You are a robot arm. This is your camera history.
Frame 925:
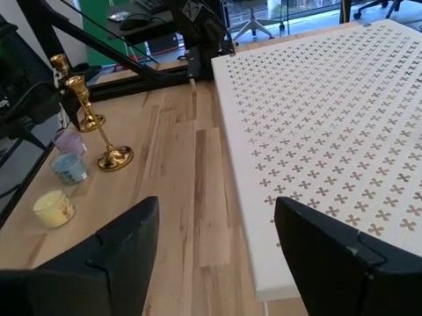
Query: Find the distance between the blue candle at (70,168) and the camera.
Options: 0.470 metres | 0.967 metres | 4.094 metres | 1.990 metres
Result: 0.470 metres
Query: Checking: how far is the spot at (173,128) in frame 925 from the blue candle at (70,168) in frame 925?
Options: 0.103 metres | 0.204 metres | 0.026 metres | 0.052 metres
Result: 0.204 metres
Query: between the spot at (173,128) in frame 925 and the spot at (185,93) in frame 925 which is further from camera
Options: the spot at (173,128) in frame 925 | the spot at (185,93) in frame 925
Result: the spot at (185,93) in frame 925
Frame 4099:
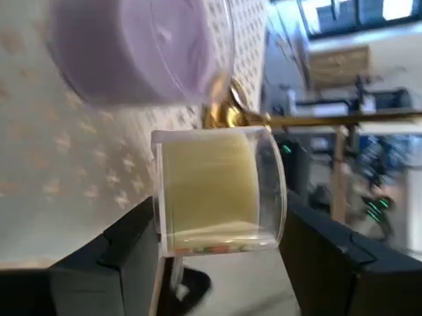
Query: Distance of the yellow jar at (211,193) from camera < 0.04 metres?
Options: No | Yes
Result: No
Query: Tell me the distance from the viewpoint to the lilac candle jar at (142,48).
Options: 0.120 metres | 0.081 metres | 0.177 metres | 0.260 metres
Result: 0.081 metres
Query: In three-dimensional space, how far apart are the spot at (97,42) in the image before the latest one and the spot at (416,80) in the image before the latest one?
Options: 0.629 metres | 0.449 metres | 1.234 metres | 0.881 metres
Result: 0.629 metres
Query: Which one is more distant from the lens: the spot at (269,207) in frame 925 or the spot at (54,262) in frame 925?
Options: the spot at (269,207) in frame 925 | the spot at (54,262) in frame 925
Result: the spot at (269,207) in frame 925
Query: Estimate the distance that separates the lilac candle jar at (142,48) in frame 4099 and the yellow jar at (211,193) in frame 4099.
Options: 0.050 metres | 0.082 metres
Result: 0.050 metres
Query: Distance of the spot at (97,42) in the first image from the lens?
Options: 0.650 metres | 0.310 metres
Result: 0.650 metres
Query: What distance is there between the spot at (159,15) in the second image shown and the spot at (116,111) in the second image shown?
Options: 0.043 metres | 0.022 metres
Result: 0.043 metres
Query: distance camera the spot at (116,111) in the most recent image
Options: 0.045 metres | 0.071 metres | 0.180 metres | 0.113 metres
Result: 0.113 metres
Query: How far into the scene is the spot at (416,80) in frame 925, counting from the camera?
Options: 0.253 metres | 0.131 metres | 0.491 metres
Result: 0.253 metres
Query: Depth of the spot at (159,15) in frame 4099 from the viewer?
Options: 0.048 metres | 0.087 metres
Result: 0.087 metres
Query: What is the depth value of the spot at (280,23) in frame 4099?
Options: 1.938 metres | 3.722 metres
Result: 3.722 metres
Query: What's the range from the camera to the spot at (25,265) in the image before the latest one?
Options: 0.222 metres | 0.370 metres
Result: 0.370 metres
